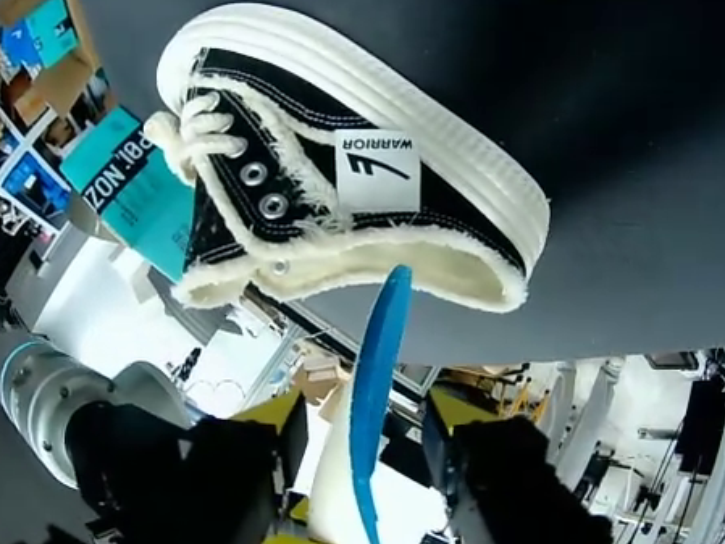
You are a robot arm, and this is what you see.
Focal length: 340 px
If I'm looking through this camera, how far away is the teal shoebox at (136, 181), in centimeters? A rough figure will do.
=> 39 centimeters or so.
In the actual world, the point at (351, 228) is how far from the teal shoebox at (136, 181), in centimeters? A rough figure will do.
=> Approximately 42 centimeters.
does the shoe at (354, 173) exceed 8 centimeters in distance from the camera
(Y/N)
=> Y
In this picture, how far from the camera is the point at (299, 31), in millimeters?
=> Close to 130 millimeters.
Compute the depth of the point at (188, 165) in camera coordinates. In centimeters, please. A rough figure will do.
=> It's about 15 centimeters away.
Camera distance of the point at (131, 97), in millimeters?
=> I'd say 352 millimeters.
